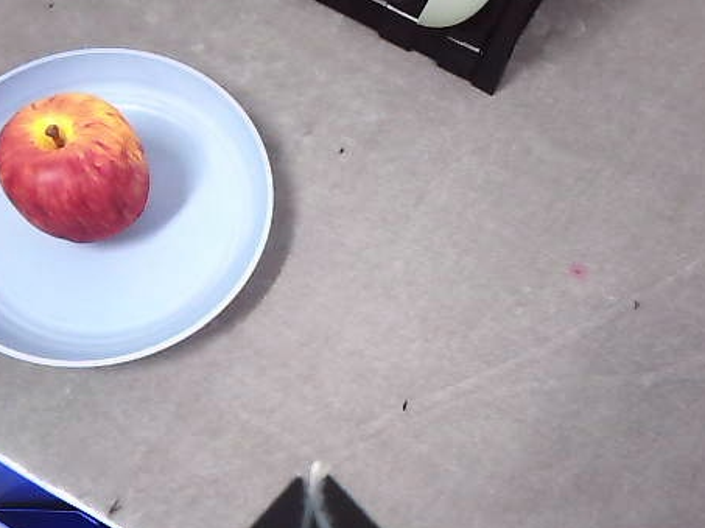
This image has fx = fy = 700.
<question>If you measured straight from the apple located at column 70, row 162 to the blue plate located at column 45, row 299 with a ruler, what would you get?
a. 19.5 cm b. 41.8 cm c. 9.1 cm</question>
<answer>c</answer>
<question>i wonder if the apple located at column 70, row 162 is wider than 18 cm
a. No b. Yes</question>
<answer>a</answer>
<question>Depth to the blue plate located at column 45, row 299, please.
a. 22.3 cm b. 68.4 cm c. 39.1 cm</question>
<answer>c</answer>
